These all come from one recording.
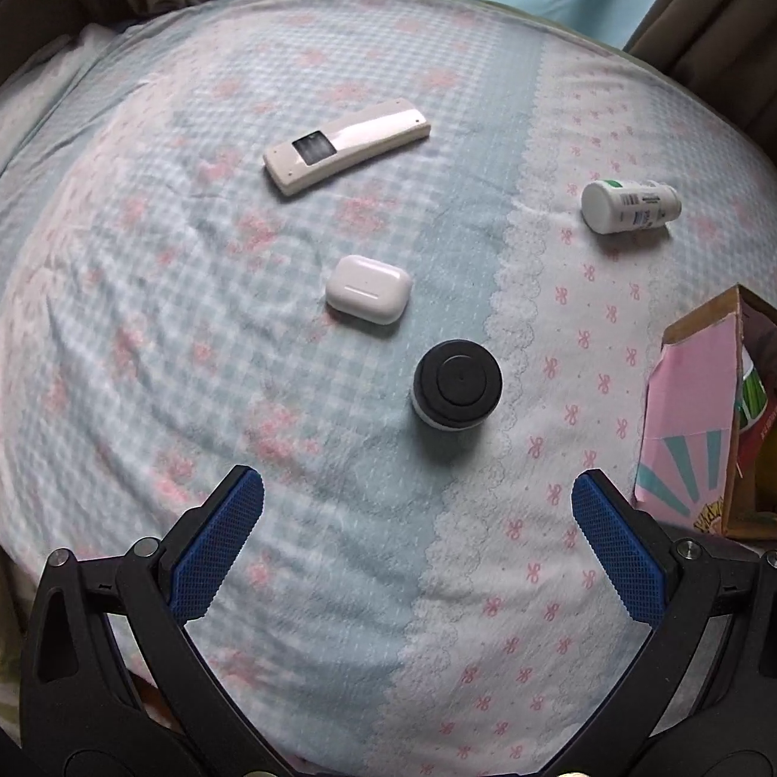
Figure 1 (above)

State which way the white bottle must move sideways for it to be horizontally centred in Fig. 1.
left
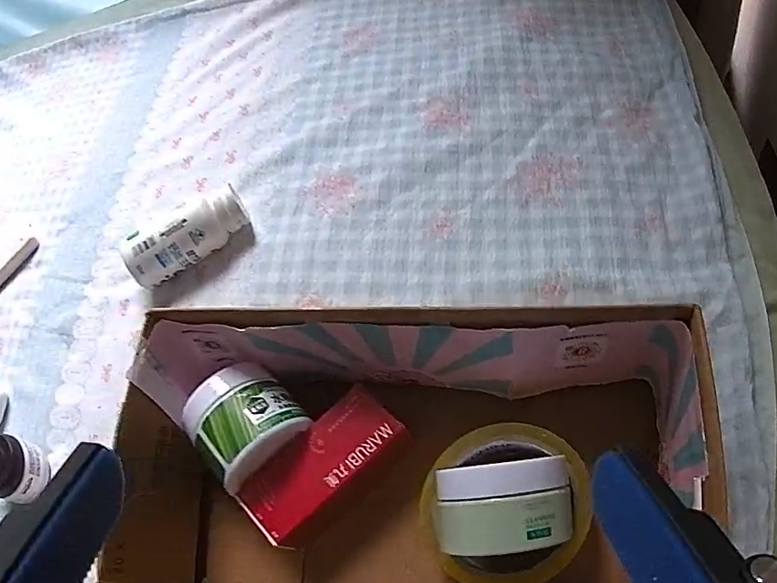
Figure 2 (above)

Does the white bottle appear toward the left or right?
left
